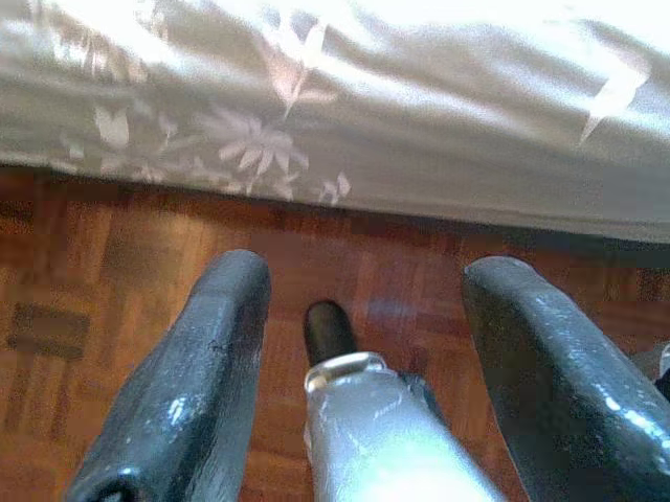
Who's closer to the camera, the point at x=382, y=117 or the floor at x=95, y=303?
The point at x=382, y=117.
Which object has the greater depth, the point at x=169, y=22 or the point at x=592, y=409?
That would be the point at x=169, y=22.
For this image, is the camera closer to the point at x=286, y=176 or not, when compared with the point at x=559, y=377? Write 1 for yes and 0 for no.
0
